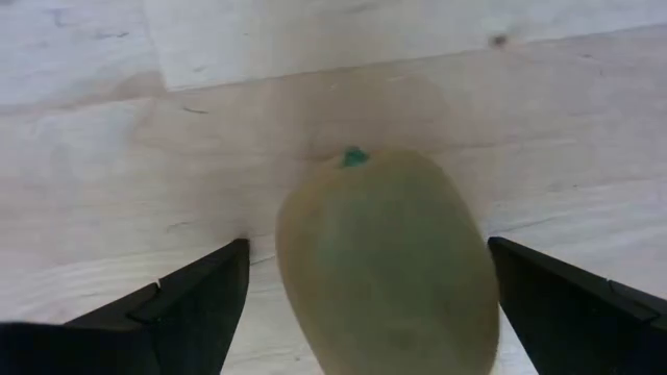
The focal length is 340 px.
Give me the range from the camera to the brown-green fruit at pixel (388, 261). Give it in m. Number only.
0.09

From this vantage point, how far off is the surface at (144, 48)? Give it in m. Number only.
0.09

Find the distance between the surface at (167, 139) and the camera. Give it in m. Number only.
0.10

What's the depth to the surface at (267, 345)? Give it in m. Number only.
0.13

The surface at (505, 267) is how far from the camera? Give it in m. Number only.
0.10

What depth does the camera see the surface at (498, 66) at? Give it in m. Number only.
0.10

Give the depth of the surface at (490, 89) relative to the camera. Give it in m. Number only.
0.10

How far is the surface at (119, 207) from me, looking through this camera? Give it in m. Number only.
0.10

